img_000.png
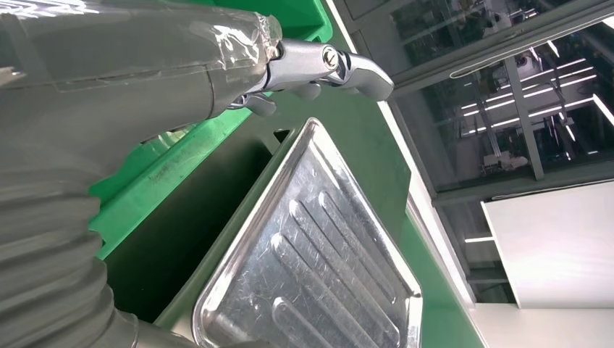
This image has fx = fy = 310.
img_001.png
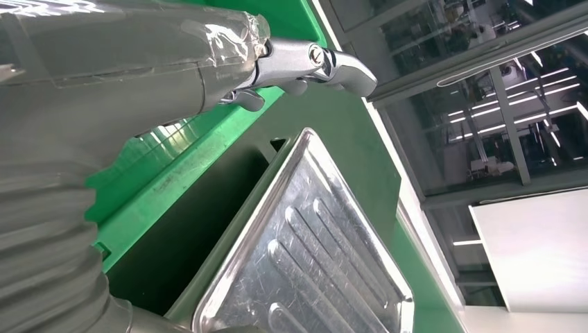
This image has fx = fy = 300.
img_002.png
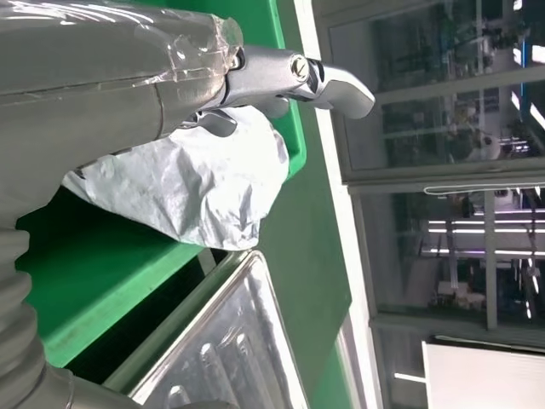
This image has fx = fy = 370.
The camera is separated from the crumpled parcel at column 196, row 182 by 20.9 cm.
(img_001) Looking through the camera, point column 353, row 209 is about 37.7 cm away.
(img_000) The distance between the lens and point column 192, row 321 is 17.5 cm.
